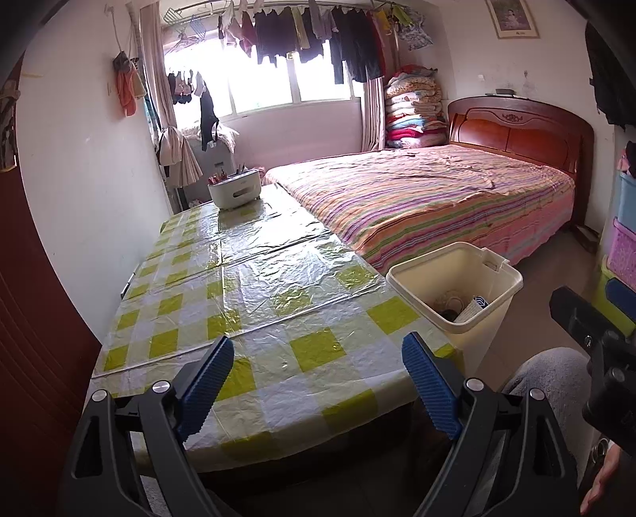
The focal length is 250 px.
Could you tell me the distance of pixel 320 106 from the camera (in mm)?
2521

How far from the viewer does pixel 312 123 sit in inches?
102.27

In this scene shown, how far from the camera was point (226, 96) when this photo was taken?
2.100 metres

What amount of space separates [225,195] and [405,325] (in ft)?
2.620

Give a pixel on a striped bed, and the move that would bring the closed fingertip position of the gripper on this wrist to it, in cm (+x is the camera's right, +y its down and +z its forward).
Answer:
[429,191], offset (37.1, -29.4, 58.6)

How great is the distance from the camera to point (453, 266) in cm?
43.8

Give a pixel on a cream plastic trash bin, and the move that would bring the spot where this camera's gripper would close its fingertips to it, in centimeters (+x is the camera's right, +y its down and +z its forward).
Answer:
[477,317], offset (20.7, 2.7, 13.2)

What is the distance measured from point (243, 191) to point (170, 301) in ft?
1.906

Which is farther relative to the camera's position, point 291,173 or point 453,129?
point 453,129

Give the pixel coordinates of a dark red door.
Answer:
(35,358)

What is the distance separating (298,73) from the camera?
2231 millimetres

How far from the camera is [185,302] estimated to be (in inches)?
16.21

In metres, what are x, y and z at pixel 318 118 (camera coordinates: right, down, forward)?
(0.004, -1.859, 2.588)

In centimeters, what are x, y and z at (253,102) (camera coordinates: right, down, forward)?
(-73.7, -192.8, 225.7)

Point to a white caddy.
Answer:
[235,193]

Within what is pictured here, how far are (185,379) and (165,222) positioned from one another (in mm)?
1170

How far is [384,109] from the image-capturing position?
247.2 cm

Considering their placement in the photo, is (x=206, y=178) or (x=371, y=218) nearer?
(x=371, y=218)

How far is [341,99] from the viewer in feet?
8.326

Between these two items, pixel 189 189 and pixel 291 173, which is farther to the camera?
pixel 189 189

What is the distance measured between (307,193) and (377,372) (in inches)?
31.90
